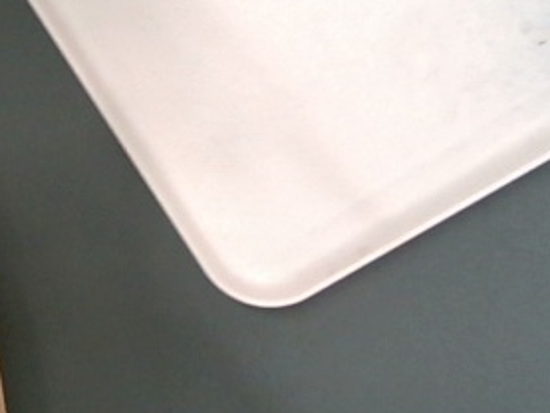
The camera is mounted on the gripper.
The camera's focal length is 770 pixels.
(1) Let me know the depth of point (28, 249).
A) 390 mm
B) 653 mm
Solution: A
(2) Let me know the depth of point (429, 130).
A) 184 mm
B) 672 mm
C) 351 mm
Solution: C
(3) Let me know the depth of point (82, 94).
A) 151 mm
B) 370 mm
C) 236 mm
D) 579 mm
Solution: B
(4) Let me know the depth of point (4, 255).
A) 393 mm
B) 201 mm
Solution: A
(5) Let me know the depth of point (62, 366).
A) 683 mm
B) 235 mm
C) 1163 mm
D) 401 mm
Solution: D
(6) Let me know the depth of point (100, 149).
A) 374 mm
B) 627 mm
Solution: A
